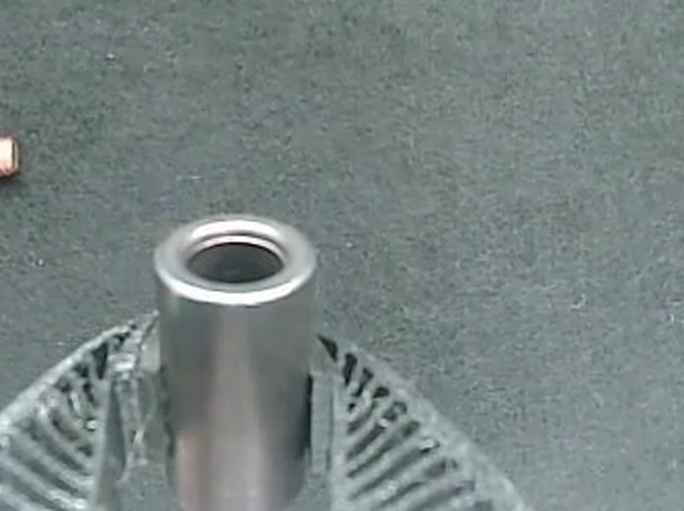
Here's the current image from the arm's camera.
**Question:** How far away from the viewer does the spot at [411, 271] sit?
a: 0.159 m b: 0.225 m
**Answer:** b

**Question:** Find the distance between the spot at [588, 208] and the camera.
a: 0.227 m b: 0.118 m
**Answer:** a

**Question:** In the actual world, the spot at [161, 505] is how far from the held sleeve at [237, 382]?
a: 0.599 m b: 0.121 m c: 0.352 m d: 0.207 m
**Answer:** b

